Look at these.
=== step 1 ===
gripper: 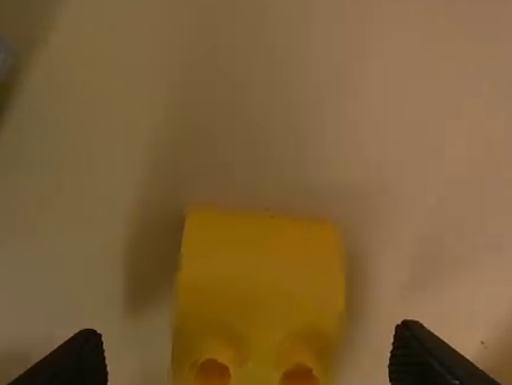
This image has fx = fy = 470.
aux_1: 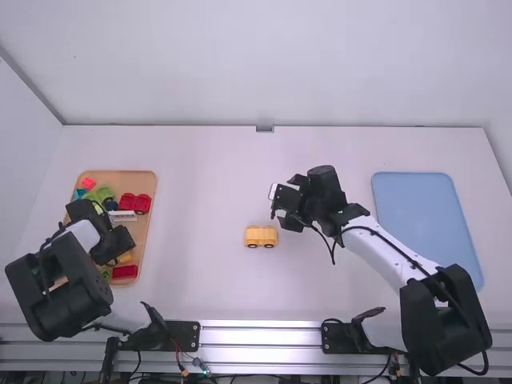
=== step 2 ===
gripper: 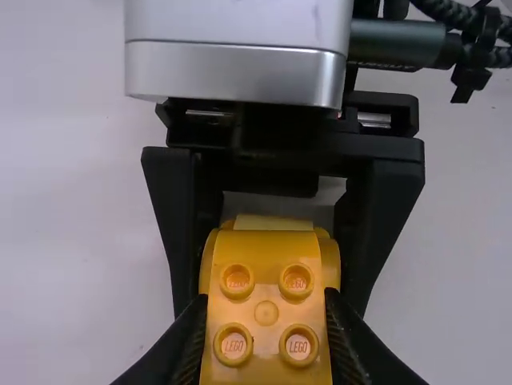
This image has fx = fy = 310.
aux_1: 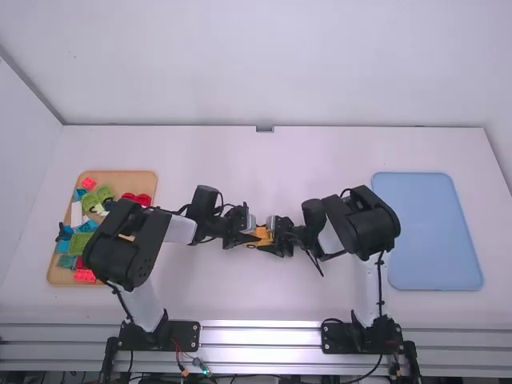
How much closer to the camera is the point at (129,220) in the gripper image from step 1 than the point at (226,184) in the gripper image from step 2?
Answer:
6.1 cm.
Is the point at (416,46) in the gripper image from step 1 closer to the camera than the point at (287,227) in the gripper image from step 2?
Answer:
Yes.
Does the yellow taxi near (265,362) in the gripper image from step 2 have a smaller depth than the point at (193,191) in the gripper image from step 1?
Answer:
Yes.
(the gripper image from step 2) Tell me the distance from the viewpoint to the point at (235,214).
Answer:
17.7 cm.
